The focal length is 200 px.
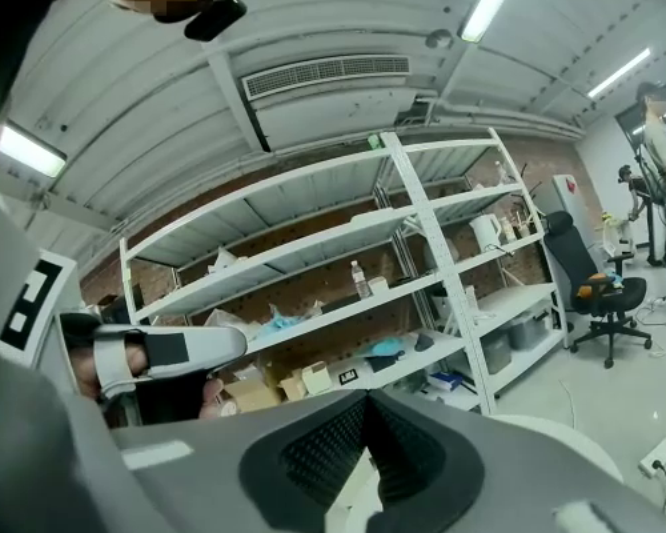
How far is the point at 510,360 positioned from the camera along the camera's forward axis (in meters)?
0.944

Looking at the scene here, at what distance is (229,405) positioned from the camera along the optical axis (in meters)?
1.073

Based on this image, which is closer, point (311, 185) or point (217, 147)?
point (311, 185)

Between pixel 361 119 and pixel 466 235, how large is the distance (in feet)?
4.727

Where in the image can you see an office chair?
(601, 285)

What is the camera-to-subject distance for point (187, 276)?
1696 millimetres

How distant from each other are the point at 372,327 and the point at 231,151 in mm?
2176

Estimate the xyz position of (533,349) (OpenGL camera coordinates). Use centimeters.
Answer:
(140.4, -56.3, -91.4)

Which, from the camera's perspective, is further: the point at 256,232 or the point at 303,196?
the point at 256,232

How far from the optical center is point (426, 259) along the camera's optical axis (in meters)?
1.498

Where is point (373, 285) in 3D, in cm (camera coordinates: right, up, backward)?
(21.1, -10.0, -102.8)

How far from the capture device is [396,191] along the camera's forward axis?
5.637ft

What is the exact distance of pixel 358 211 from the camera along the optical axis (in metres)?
1.716

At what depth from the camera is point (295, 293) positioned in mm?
1638

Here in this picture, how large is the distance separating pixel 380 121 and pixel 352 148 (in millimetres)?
364

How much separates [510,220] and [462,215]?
453 millimetres

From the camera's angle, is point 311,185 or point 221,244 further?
point 221,244

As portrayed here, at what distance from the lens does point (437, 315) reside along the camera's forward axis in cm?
150.3
